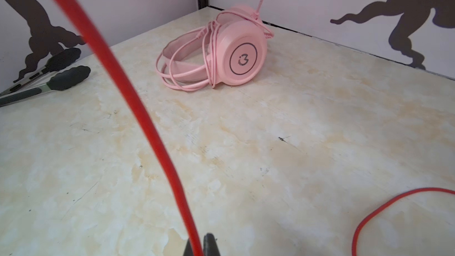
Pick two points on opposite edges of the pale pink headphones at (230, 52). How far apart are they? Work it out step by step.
Physical size ≈ 14.0 cm
Edges: (210, 22), (248, 80)
Size in the image = √((248 − 210)² + (80 − 22)²) = 69 px
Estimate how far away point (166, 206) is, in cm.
22.9
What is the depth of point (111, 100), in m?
0.38
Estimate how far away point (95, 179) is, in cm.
26.7
